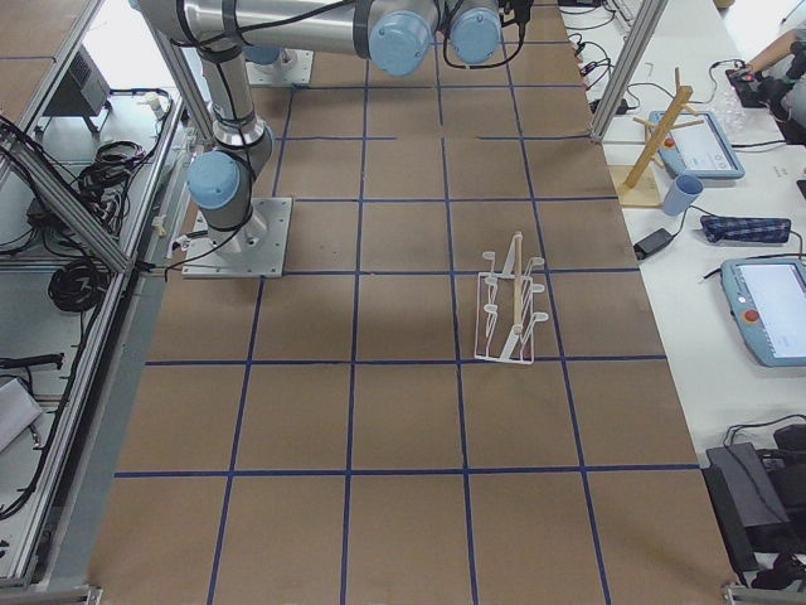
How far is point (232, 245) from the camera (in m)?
1.154
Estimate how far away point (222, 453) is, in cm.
96.5
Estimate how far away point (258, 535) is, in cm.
89.2
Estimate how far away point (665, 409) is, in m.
1.003
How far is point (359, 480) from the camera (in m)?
0.937
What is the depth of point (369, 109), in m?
1.498
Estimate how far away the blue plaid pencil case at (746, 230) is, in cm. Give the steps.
True size ≈ 22.6 cm
Edge pixels: (704, 229), (788, 231)
Apparent size = √((788 - 704)² + (231 - 229)²) = 84 px
Focal length ≈ 460 px
Distance from the camera = focal length × true size / apparent size = 460 × 22.6 / 84 = 123.8 cm
